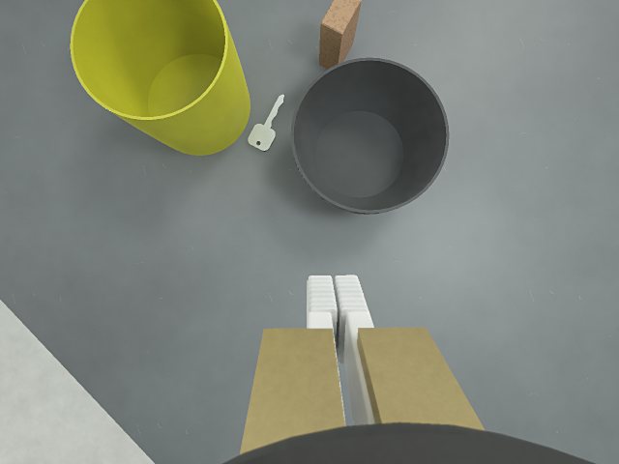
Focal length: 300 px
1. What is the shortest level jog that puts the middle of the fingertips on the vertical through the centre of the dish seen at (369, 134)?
110 millimetres
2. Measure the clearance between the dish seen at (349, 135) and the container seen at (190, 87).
46 millimetres
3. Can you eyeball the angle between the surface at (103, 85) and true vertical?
1°
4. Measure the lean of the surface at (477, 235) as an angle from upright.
90°
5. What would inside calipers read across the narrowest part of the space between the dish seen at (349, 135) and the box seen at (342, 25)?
20 millimetres
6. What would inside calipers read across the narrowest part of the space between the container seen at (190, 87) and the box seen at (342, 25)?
67 millimetres
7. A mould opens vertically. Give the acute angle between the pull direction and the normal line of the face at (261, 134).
0°
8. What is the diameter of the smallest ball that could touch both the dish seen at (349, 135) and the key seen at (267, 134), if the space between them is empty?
30 millimetres
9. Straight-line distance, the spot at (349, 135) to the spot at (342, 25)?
84 millimetres
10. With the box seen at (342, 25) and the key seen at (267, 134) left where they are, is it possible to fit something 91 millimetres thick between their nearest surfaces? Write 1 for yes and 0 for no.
0
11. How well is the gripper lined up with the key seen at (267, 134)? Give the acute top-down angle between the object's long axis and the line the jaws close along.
63°
